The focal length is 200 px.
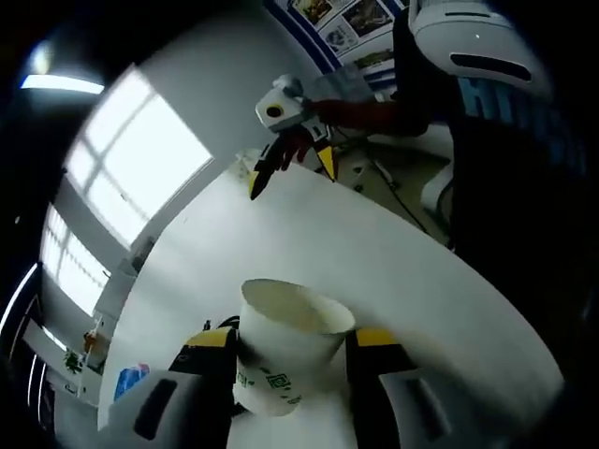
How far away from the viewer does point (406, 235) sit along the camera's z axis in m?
0.178

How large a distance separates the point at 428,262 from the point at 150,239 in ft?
8.897

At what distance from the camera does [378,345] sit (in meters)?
0.085

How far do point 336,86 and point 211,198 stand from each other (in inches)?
54.68

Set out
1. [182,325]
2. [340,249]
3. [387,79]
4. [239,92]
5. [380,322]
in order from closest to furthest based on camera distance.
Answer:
[380,322] < [340,249] < [182,325] < [387,79] < [239,92]

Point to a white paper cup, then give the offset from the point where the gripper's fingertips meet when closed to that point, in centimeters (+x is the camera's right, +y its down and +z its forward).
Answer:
[290, 346], offset (0.0, 0.2, -3.9)

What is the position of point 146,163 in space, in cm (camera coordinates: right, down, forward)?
(-171.0, -85.6, 167.4)

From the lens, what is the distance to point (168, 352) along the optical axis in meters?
0.261

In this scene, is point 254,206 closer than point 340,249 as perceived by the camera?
No

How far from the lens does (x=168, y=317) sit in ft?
1.132

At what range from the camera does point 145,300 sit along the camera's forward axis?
54.1 cm

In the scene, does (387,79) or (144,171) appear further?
(144,171)

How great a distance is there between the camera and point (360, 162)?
1809mm

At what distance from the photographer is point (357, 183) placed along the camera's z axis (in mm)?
1619

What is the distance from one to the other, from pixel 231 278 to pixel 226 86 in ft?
7.056

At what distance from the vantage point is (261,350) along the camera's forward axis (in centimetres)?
9.0

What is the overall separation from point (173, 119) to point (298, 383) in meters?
2.389

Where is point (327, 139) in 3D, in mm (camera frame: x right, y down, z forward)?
(50, -156, 286)

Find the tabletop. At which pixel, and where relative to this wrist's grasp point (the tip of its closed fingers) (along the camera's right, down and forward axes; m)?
(374, 253), offset (0.082, -0.035, 0.064)
